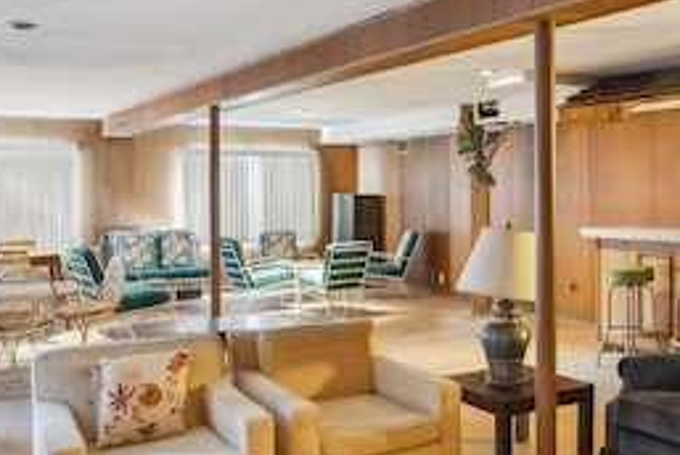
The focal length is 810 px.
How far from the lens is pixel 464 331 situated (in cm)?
811

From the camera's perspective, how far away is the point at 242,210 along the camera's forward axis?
12.5m

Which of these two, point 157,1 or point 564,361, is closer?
point 157,1

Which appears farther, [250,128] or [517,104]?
[250,128]

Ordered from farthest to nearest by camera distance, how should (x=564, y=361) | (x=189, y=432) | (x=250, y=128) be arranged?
(x=250, y=128)
(x=564, y=361)
(x=189, y=432)

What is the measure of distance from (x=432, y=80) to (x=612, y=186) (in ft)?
6.59

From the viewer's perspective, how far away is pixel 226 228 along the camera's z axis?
12.4m

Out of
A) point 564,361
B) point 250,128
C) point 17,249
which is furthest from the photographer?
point 250,128

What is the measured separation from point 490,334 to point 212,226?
168 inches

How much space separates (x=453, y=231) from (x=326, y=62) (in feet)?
18.1

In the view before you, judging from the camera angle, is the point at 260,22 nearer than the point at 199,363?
No

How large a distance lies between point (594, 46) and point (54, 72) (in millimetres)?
4560

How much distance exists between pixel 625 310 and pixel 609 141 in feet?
5.34

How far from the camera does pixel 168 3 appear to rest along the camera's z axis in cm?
463

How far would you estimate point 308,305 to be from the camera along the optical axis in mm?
10280

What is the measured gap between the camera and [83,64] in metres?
6.87

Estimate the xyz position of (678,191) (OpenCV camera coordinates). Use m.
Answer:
(2.97, -0.31, 6.67)

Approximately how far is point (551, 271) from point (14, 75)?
18.4 ft

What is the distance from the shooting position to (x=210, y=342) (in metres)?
3.96

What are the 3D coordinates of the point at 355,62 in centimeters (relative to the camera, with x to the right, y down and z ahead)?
(13, -105, 513)

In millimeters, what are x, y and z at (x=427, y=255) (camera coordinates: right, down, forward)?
(1274, 383, 11239)

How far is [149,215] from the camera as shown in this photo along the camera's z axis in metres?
11.9

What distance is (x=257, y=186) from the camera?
1253cm
